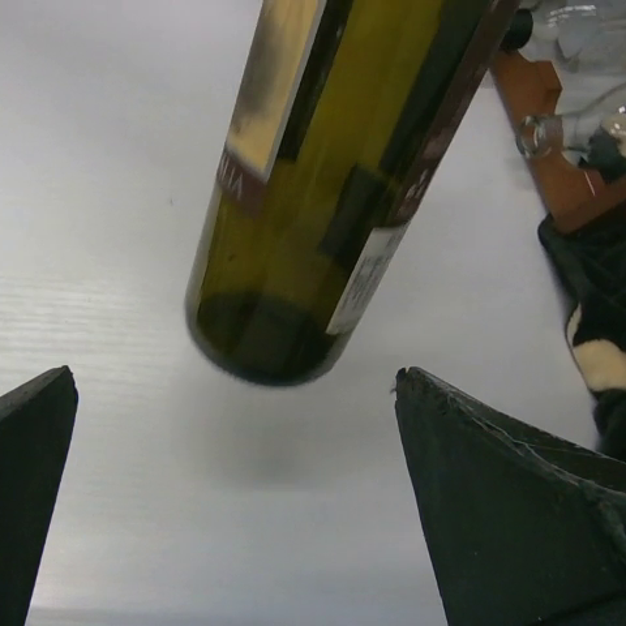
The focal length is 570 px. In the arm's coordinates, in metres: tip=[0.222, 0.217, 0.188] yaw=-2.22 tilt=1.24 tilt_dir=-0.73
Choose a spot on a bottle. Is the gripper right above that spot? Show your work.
Bottle: at (363, 72)
Where the gripper would land: (164, 452)
Error right in the image ≈ 0.029 m
Error up in the image ≈ 0.081 m
Image right, in the arm's axes = (cos(yaw), sin(yaw)) = (cos(-2.22), sin(-2.22)) = (-0.605, -0.797)
Image up, in the arm's axes = (-sin(yaw), cos(yaw)) = (0.797, -0.605)
Move = error right × image right + error up × image up = 0.029 × (-0.605, -0.797) + 0.081 × (0.797, -0.605) = (0.047, -0.072) m
Target = tip + move = (0.222, 0.217) + (0.047, -0.072) = (0.269, 0.145) m
Length of the move = √(0.047² + (-0.072)²) = 0.086 m
Lined up (within 0.02 m)? 0.086 ≥ 0.02, so no
